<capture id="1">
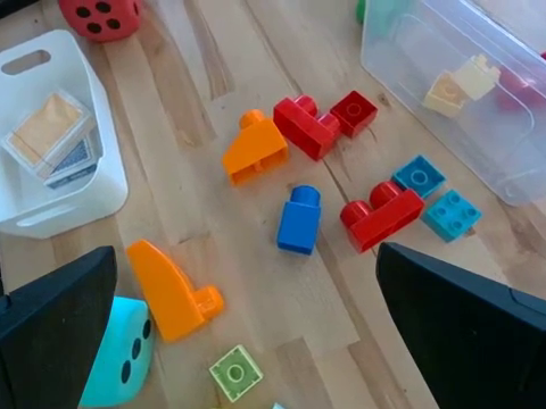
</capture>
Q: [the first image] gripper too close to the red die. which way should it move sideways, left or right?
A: right
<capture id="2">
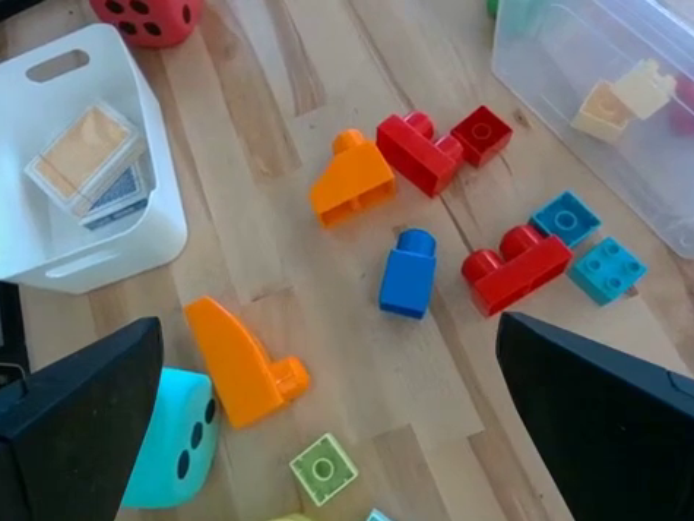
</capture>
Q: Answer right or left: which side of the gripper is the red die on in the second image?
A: left
